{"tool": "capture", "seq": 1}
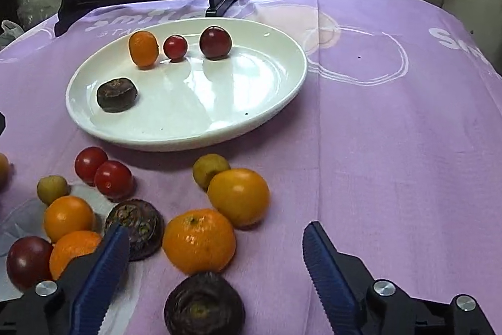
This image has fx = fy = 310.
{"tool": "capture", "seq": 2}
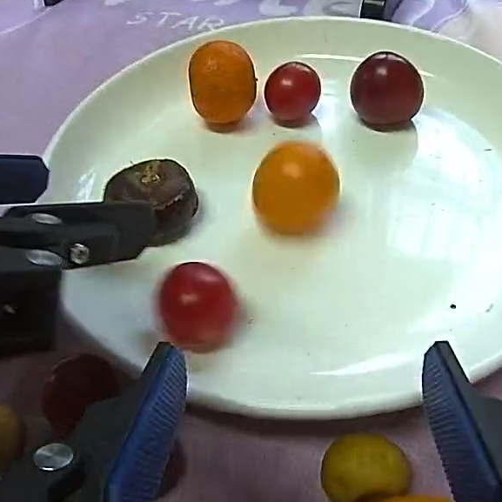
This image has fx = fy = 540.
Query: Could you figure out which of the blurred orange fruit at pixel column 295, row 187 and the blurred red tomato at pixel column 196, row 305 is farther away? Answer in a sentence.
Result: My answer is the blurred orange fruit.
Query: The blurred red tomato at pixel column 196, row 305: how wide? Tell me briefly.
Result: Just about 2.9 cm.
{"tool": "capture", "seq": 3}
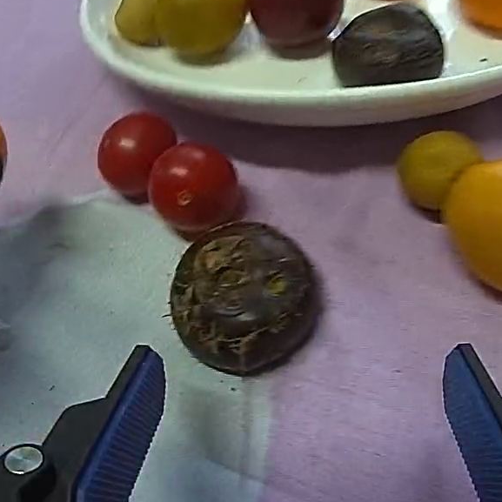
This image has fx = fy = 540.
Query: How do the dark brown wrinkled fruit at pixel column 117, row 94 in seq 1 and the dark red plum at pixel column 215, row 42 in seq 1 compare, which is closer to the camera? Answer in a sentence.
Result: It looks like the dark brown wrinkled fruit is nearer.
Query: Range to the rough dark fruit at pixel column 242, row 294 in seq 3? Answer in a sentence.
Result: I'd say 13.7 cm.
